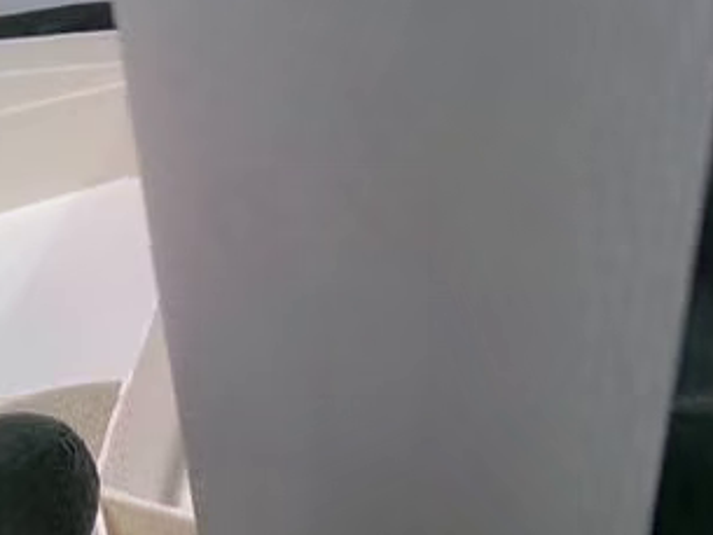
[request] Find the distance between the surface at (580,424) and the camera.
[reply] The photo places the surface at (580,424) at a depth of 6.2 cm.
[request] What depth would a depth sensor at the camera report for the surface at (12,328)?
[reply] By my estimate, the surface at (12,328) is 25.3 cm from the camera.
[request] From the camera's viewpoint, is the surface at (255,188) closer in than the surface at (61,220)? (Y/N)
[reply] Y
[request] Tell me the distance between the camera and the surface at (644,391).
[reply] Looking through the camera, the surface at (644,391) is about 6.6 cm away.
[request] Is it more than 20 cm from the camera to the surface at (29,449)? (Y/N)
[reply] N
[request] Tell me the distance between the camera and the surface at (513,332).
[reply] From the lens, the surface at (513,332) is about 5.8 cm away.
